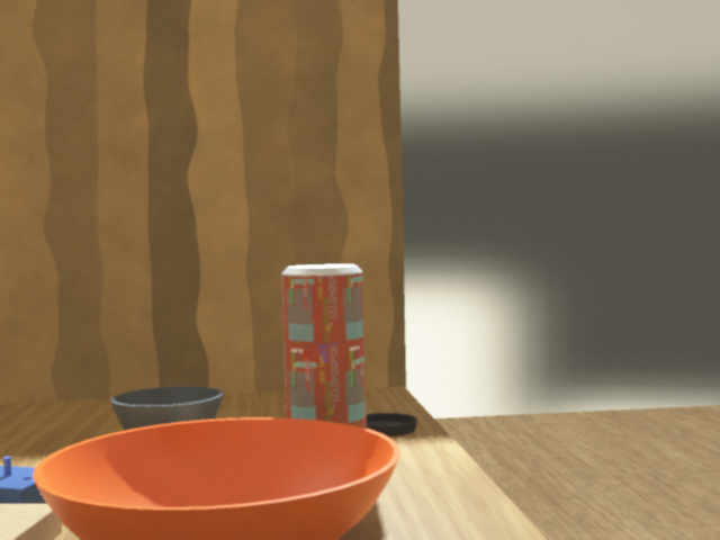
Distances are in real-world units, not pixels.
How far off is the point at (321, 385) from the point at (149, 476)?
roughly 123 mm
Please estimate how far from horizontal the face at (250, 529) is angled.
roughly 60°
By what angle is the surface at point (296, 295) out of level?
roughly 90°
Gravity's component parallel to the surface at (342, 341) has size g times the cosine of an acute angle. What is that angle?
roughly 0°
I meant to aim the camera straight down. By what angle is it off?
roughly 88°
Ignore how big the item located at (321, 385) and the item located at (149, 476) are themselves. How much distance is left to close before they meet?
roughly 43 mm
